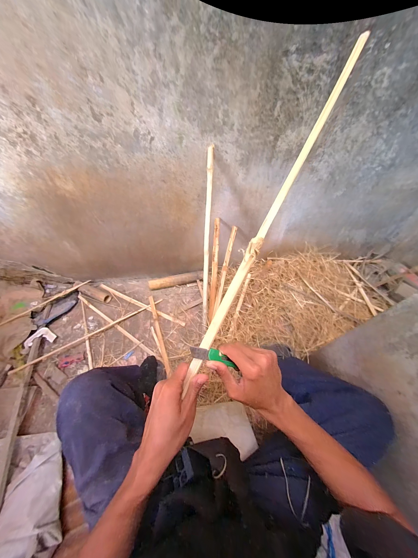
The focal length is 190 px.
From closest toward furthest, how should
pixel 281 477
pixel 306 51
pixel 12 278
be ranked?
1. pixel 281 477
2. pixel 306 51
3. pixel 12 278

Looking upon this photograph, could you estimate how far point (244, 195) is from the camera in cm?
86.4

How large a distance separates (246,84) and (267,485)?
40.54 inches

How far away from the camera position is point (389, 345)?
47.5 centimetres

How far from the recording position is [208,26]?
46.4 centimetres

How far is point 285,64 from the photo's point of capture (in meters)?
0.523

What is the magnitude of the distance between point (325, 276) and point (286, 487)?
947 mm

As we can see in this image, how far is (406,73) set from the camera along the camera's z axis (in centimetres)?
55.1

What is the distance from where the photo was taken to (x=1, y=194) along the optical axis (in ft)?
2.374

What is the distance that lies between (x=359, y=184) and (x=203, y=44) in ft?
2.552

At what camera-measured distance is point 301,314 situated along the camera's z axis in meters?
1.022

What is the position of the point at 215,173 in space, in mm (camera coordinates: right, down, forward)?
(23, -405, 738)

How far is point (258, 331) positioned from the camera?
0.973 meters

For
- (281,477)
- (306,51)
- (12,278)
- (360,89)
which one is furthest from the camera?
(12,278)

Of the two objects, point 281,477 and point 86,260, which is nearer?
point 281,477

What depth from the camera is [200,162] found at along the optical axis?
2.323 feet

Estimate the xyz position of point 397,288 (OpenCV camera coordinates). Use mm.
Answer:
(1031, 53, 1052)

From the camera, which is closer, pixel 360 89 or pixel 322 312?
pixel 360 89

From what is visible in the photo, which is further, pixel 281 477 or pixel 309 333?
pixel 309 333

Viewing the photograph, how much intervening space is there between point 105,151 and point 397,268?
150.2cm

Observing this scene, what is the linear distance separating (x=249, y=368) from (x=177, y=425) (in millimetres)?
130

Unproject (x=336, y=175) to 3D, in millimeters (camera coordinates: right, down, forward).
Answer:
(516, -421, 780)

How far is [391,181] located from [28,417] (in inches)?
72.84
